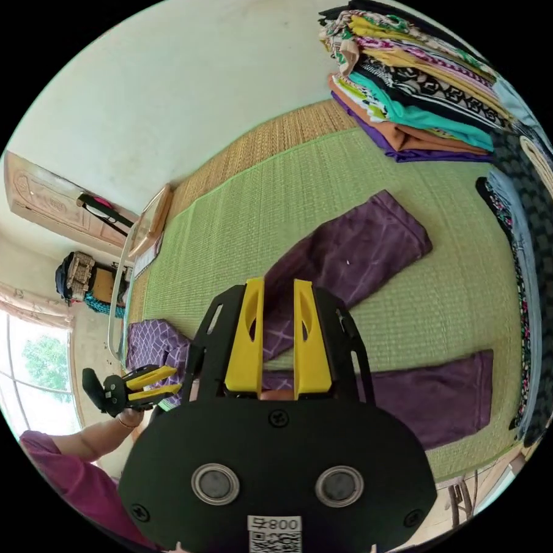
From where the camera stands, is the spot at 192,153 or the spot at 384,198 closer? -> The spot at 384,198 is closest.
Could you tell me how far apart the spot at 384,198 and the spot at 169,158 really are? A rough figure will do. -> That's roughly 1088 mm.
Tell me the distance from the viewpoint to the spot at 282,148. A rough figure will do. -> Its depth is about 507 mm.
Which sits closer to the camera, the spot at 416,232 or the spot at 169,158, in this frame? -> I'd say the spot at 416,232.
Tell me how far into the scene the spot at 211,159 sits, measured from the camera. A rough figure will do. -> Looks like 788 mm.
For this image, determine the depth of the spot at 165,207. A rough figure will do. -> 869 mm, roughly.
